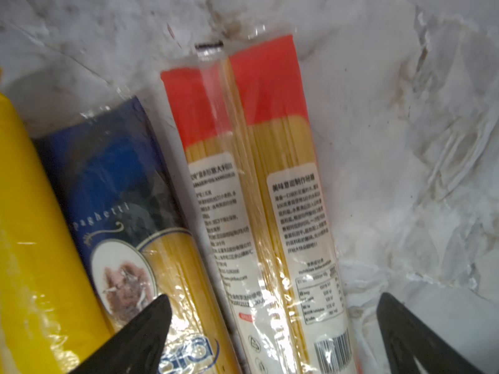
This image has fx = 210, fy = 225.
The red-orange bag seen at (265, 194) — how much sideways and how much up or down to line up, in inches? Return JSON. Count right and up as positive. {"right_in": 0, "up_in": 1}
Find the depth of the red-orange bag. Measure in inches. Return JSON. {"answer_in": 5}
